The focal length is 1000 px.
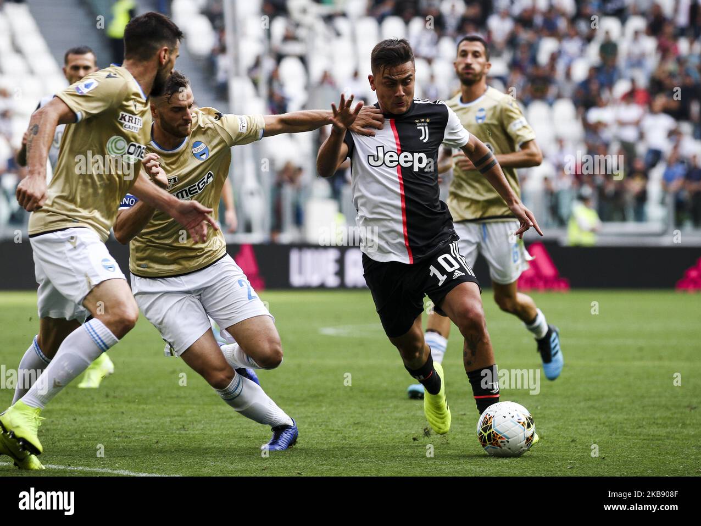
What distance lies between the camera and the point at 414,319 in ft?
20.8

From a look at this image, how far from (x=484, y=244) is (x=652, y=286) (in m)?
14.1

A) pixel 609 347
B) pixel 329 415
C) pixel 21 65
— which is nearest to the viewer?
pixel 329 415

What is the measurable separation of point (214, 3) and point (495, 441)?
2286 cm

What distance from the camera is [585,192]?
835 inches

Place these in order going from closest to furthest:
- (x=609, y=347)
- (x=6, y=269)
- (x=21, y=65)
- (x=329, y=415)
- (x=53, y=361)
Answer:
(x=53, y=361) < (x=329, y=415) < (x=609, y=347) < (x=6, y=269) < (x=21, y=65)

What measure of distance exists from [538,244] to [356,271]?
3.90m

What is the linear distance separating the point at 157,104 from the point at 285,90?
1923cm

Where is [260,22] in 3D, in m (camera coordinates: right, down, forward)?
(-2.32, -6.21, 25.87)

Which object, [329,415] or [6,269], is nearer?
[329,415]

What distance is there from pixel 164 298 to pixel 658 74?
74.3ft

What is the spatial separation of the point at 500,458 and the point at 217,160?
2504 millimetres

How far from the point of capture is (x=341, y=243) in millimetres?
20937

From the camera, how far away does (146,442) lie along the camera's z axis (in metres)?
6.25

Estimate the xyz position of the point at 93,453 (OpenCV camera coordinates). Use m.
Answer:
(-1.51, 1.12, 5.87)

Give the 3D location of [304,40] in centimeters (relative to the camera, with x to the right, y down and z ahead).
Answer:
(-122, -581, 2623)

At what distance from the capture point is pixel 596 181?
22481 mm

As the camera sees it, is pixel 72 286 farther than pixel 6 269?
No

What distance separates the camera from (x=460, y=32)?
27272 mm

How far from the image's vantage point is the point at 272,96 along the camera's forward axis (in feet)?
80.4

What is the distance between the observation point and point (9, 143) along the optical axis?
22171 mm

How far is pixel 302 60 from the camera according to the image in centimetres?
2628
